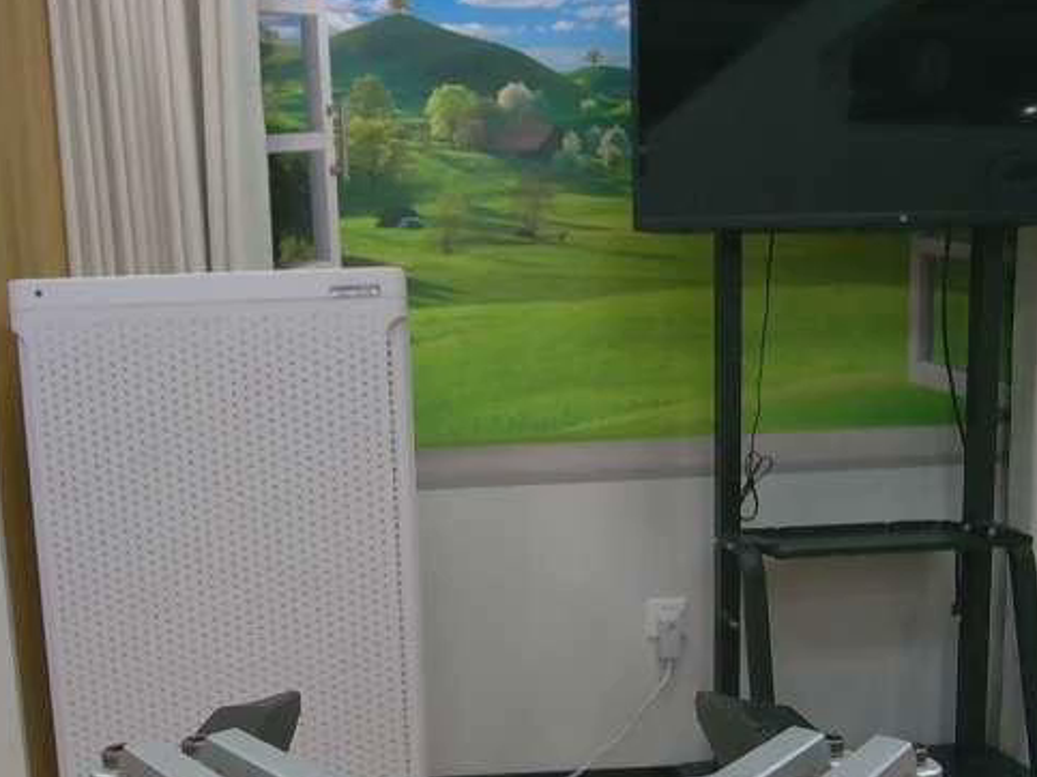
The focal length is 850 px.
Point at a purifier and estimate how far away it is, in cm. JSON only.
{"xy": [220, 591], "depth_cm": 123.4}
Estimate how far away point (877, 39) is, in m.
1.415
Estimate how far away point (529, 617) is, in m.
1.794
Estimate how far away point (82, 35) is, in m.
1.471
